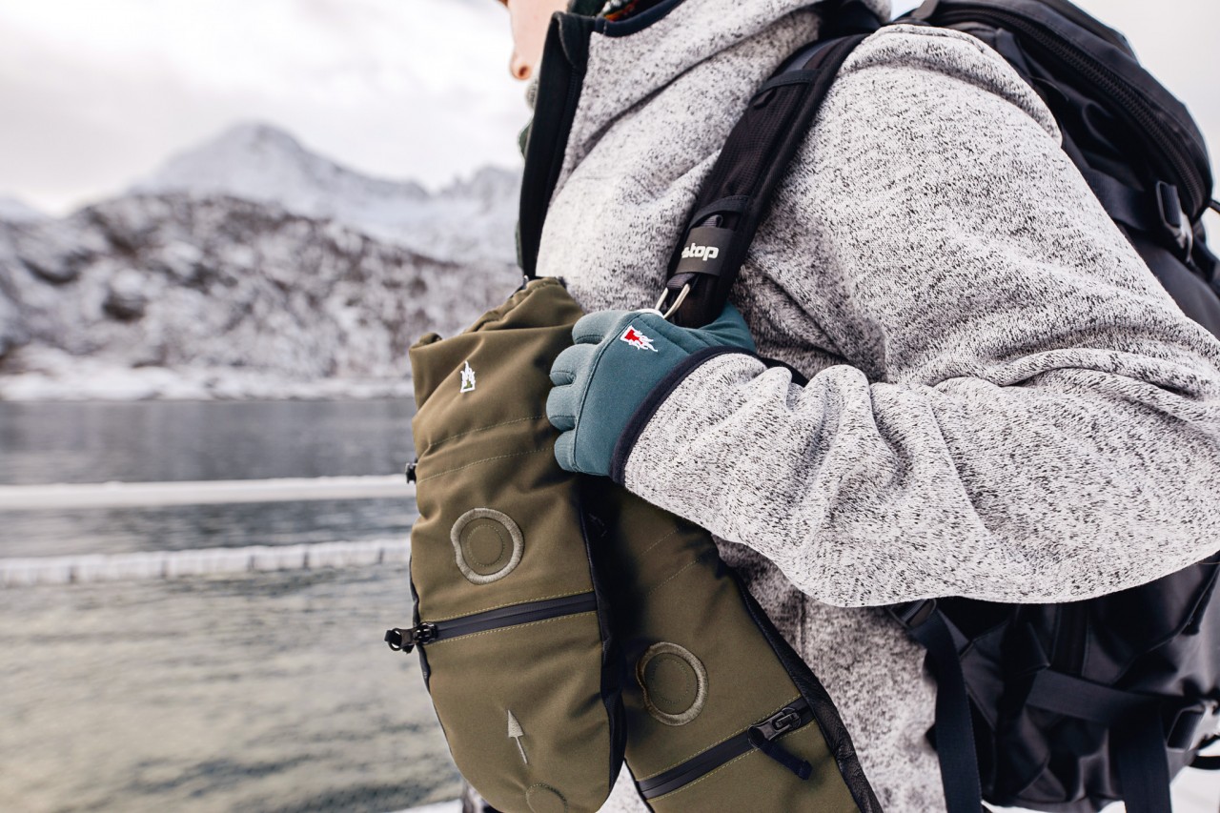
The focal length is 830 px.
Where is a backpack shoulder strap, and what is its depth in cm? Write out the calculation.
Pixel: (748, 179)
Edges: (675, 321), (855, 23)
Size in pixels = √((855 − 675)² + (321 − 23)²) = 348 px
Physical size ≈ 21.7 cm
Distance from the camera = focal length × physical size ÷ size in pixels = 830 × 21.7 ÷ 348 = 51.8 cm
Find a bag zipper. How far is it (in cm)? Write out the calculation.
Pixel: (488, 621)
Edges: (386, 641), (596, 599)
Size in pixels = √((596 − 386)² + (641 − 599)²) = 214 px
Physical size ≈ 12.5 cm
Distance from the camera = focal length × physical size ÷ size in pixels = 830 × 12.5 ÷ 214 = 48.5 cm
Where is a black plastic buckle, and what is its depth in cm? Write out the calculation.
Pixel: (1175, 217)
Edges: (1160, 181), (1189, 256)
Size in pixels = √((1189 − 1160)² + (256 − 181)²) = 80 px
Physical size ≈ 5.0 cm
Distance from the camera = focal length × physical size ÷ size in pixels = 830 × 5.0 ÷ 80 = 51.9 cm
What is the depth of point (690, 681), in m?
0.491
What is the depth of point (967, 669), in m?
0.543
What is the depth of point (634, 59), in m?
0.607
